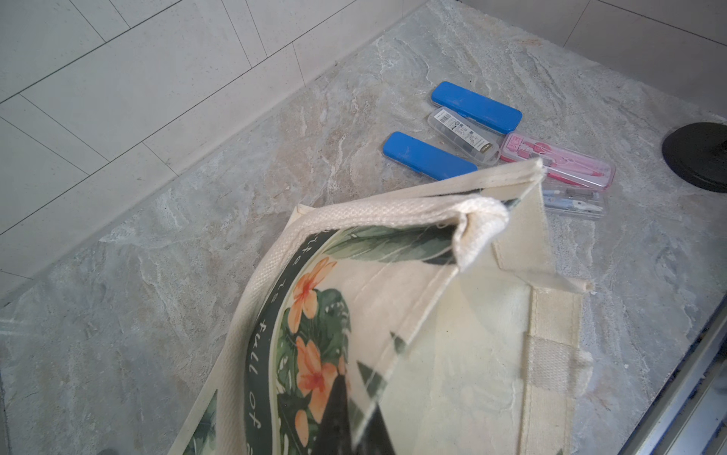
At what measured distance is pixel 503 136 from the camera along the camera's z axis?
0.441m

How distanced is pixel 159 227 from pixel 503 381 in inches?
21.45

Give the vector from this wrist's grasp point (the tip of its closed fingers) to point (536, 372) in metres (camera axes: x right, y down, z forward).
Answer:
(0.167, 0.064, 0.136)

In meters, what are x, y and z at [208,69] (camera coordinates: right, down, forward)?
(-0.251, -0.271, 0.438)

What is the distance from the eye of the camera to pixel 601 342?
0.312 meters

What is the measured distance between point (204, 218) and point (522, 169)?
1.559 ft

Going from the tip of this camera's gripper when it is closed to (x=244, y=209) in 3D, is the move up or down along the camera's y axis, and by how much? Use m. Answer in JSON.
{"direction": "up", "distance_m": 0.097}

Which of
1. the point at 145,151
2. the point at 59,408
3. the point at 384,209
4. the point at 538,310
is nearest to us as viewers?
the point at 384,209

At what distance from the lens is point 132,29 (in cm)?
35.5

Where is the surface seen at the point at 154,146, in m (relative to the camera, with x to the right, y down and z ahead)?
(-0.357, -0.153, 0.455)

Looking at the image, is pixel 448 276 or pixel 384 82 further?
pixel 384 82

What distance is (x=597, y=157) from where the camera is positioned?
40.7 centimetres

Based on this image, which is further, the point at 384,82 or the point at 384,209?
the point at 384,82

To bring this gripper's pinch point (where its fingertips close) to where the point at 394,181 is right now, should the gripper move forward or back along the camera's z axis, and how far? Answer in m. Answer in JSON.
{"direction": "forward", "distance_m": 0.337}

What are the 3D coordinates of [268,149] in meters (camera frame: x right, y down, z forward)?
(-0.166, -0.158, 0.492)

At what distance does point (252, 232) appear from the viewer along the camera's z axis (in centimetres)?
42.4

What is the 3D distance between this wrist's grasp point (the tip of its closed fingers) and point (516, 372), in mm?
216

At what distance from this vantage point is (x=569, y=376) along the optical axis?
0.228 m

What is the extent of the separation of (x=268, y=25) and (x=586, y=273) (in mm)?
626

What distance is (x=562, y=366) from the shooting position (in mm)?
229

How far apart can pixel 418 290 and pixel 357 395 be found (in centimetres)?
3.5

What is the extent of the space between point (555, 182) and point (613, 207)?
0.081m

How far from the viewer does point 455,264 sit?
0.077 m

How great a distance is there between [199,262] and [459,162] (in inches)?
17.85

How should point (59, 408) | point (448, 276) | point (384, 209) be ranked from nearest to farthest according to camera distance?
point (448, 276)
point (384, 209)
point (59, 408)

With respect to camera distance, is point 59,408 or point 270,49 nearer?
point 59,408

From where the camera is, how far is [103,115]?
38.9 centimetres
